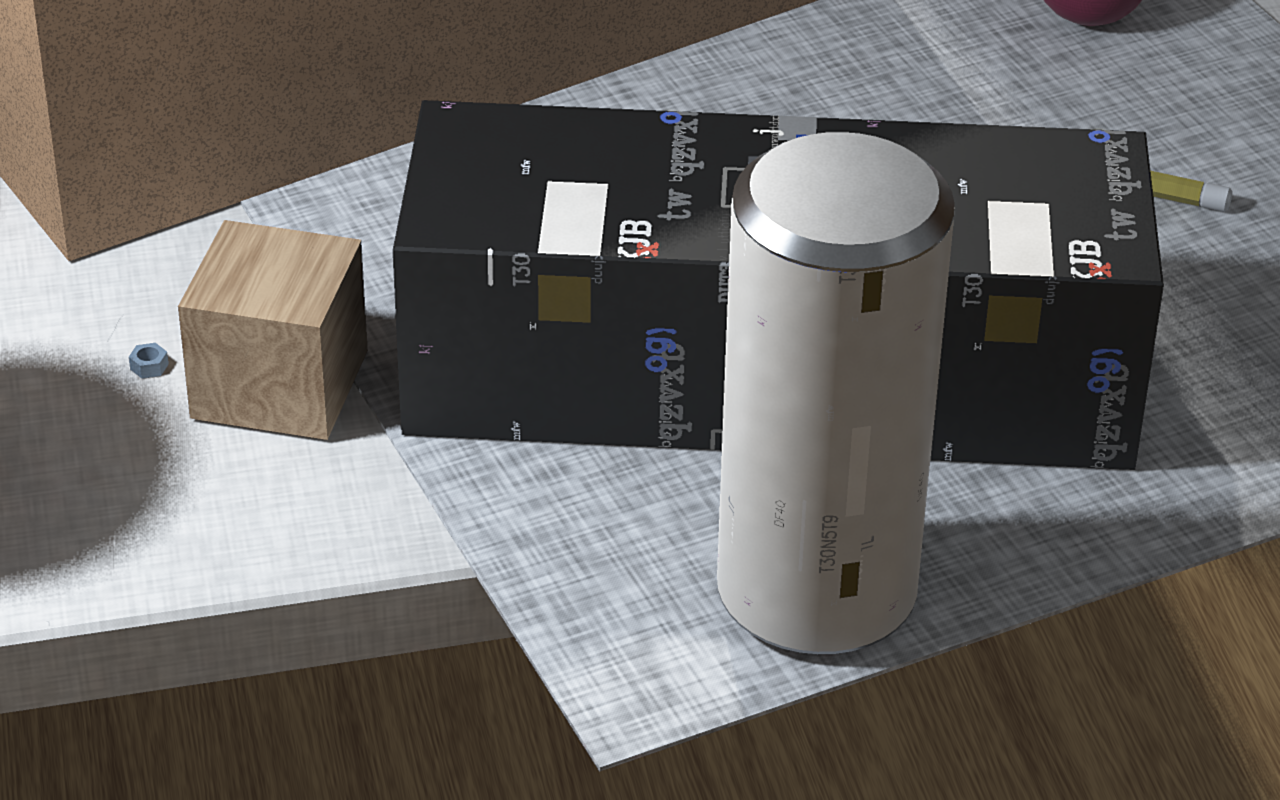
Question: Estimate depth: the box near (627, 278). [mm] Just the number.
Answer: 825

Question: Say the depth of the can near (830, 388). [mm] Just the number.
Answer: 739

Question: For the log: distance between the nut near (148, 360) and the can near (830, 388)? [mm] Just the number.
Answer: 243

Question: Say which is more distant from the camera: the nut near (148, 360) or the spot at (414, 675).
Answer: spot at (414, 675)

Question: What's the distance from my viewpoint to the cube near (274, 329)? [mm] Just the number.
Answer: 843

